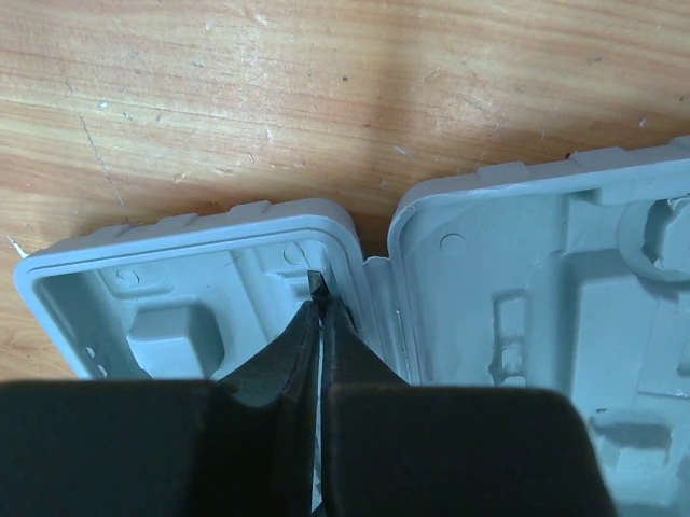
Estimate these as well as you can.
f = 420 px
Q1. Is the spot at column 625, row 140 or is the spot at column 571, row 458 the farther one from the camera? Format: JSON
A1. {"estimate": "spot at column 625, row 140"}

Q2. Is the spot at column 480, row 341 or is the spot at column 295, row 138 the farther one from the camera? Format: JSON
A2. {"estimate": "spot at column 480, row 341"}

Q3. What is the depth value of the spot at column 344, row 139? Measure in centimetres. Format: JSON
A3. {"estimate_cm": 12.9}

